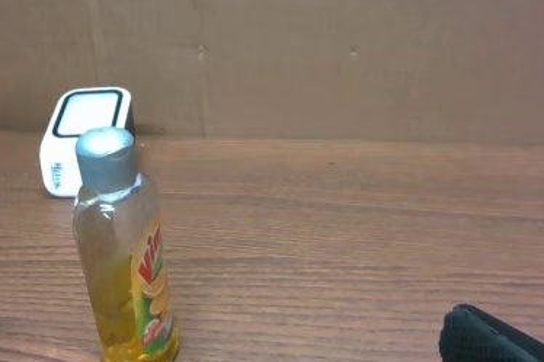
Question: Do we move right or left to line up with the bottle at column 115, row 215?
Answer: left

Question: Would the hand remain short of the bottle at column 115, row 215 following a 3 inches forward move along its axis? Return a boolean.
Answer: true

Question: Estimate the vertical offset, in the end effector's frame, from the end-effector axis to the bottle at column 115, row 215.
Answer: 2.5 inches down

